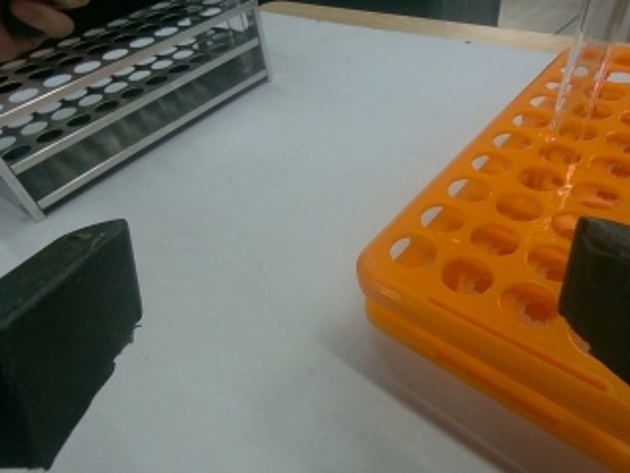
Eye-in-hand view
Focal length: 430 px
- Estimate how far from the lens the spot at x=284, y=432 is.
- 6.7 inches.
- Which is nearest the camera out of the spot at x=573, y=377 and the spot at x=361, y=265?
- The spot at x=573, y=377.
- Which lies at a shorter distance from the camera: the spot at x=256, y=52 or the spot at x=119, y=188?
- The spot at x=119, y=188.
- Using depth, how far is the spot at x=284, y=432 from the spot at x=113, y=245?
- 4.9 inches.
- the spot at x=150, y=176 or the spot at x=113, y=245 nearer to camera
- The spot at x=113, y=245.
